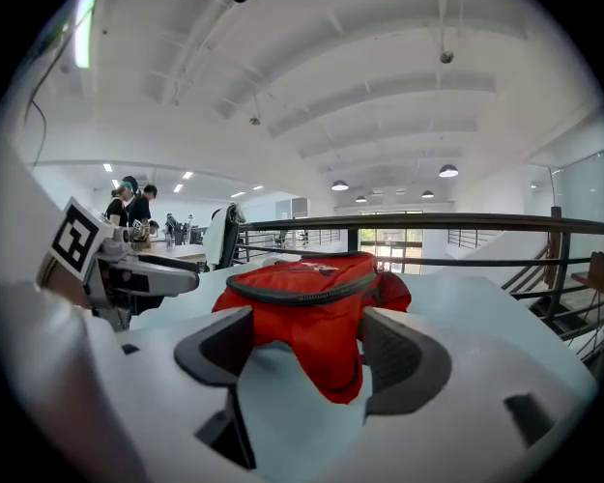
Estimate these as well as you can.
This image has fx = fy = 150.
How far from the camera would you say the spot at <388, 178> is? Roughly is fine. 5.4 m
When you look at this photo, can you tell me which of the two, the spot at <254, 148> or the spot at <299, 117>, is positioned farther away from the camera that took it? the spot at <254, 148>
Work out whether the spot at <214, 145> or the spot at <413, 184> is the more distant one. the spot at <413, 184>
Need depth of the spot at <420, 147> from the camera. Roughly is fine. 3.3 m
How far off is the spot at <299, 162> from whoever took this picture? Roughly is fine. 5.0 m
